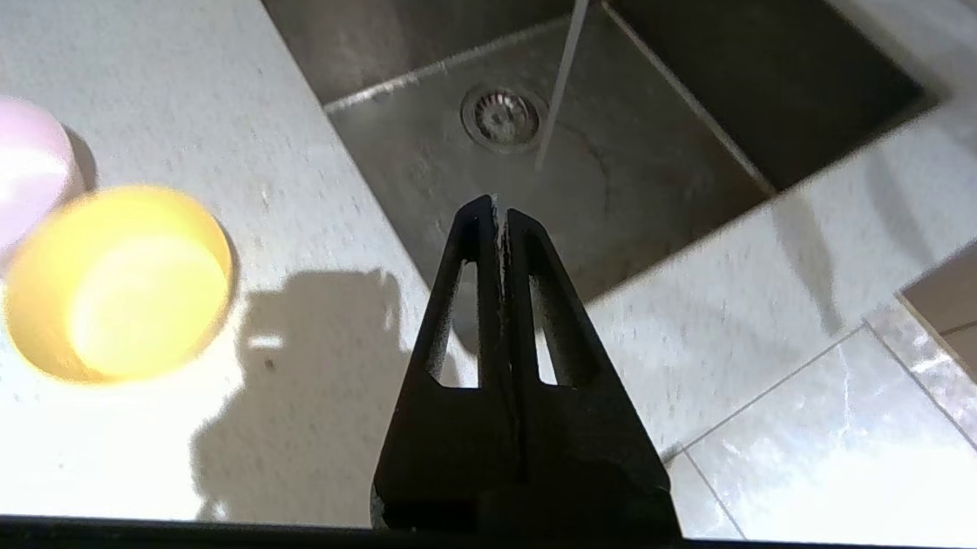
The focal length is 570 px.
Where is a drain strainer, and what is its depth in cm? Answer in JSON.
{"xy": [501, 110], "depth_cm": 73.4}
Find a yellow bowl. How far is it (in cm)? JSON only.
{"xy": [118, 288], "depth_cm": 36.8}
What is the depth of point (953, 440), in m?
1.247
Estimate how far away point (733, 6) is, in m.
0.651
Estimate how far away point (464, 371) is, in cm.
37.1
